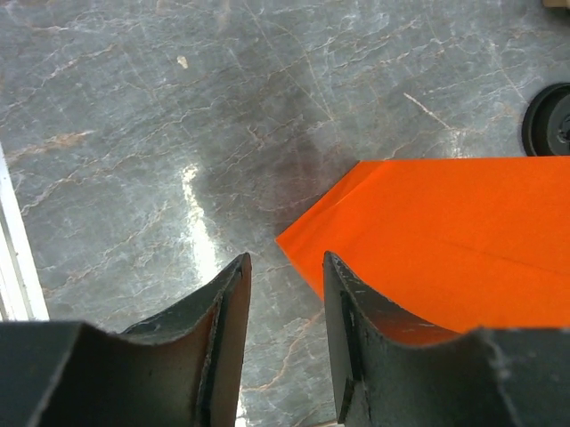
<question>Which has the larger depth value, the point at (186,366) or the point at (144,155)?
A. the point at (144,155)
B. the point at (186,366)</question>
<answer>A.</answer>
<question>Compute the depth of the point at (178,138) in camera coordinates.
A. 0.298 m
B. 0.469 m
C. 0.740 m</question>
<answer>A.</answer>
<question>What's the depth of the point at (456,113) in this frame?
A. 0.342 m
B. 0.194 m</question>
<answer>A.</answer>
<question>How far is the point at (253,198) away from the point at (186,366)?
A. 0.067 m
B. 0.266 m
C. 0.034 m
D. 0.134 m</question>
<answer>B.</answer>
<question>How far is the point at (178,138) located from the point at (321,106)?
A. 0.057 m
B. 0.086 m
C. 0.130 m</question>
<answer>C.</answer>
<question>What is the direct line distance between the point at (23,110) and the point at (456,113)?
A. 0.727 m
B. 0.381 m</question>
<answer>B.</answer>
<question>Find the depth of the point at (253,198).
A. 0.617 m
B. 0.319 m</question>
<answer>B.</answer>
